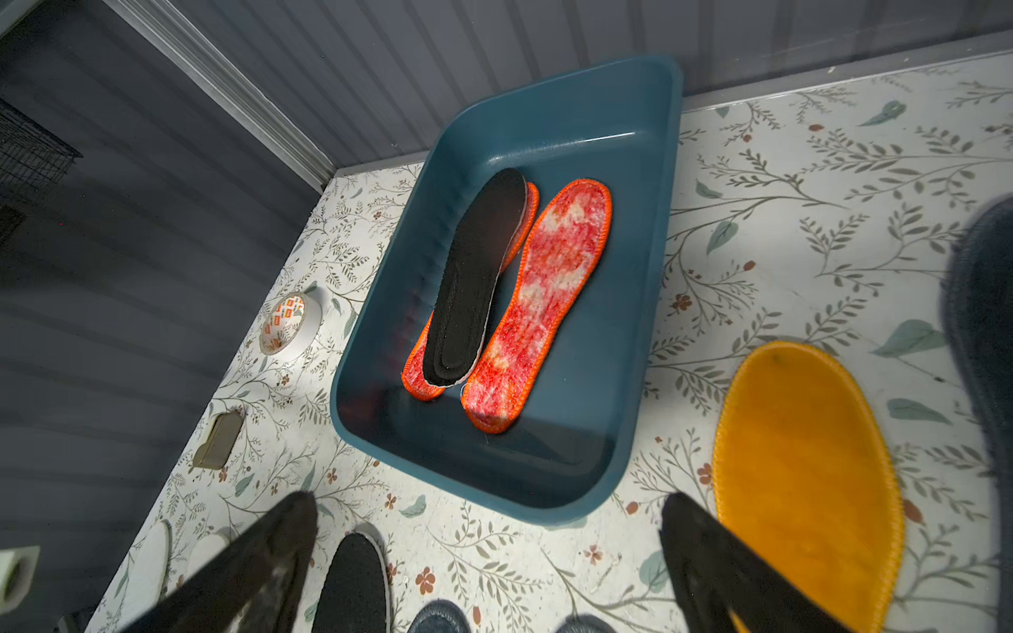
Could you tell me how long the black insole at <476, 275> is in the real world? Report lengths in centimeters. 23.1 centimeters
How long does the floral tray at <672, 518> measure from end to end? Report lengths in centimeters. no floral tray visible
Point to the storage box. <547, 125>
